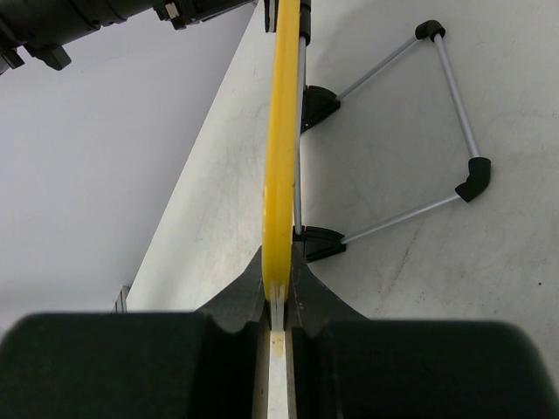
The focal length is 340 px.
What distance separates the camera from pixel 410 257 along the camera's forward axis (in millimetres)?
209

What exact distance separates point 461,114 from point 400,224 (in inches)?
3.08

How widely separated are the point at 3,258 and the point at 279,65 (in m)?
0.810

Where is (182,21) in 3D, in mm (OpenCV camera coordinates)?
(-72, -142, 249)

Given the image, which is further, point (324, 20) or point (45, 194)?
point (45, 194)

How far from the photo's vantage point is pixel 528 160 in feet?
0.563

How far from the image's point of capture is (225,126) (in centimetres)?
59.0

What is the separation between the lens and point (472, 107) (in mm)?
207

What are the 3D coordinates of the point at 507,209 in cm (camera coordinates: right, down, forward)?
(11.6, -0.2, 17.2)

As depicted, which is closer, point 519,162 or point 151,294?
point 519,162

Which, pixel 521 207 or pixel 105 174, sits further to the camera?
pixel 105 174

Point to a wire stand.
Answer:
(454, 96)

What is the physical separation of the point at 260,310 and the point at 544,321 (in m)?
0.137

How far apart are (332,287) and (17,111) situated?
2.197 feet

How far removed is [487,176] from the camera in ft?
0.602

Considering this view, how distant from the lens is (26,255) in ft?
2.246

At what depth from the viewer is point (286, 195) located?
76mm

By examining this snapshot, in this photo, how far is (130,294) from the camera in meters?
0.756
